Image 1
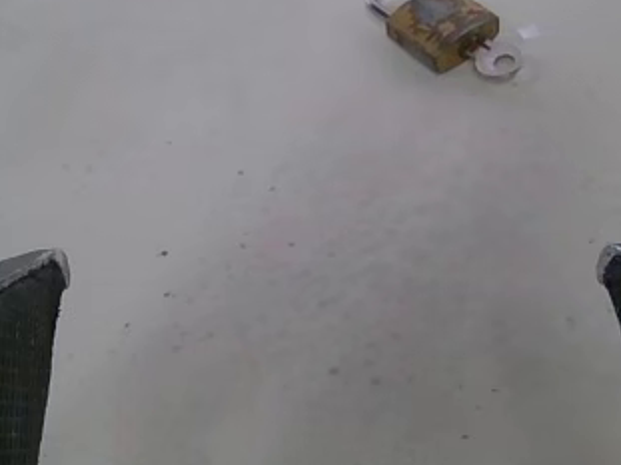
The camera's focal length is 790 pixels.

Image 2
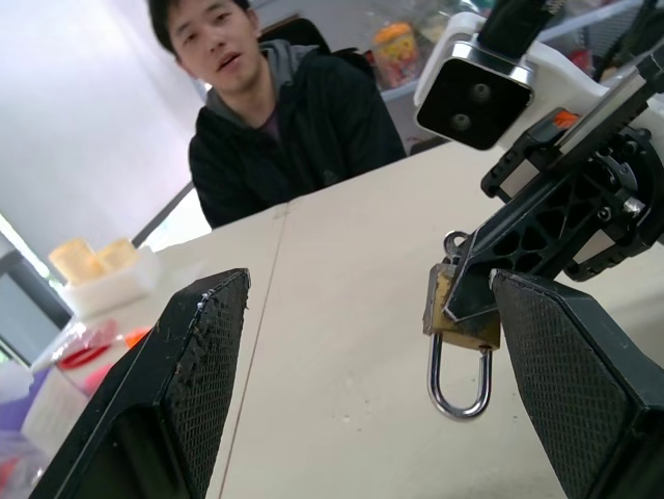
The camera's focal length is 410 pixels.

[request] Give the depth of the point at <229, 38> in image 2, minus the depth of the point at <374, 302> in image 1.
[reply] 57.9 cm
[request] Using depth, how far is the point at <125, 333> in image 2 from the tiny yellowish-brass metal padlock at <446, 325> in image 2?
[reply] 53.0 cm
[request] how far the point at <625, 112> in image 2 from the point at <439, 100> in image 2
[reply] 7.1 cm
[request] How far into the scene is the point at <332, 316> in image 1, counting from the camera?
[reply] 18.5 cm
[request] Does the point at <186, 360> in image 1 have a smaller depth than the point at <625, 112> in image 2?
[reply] no
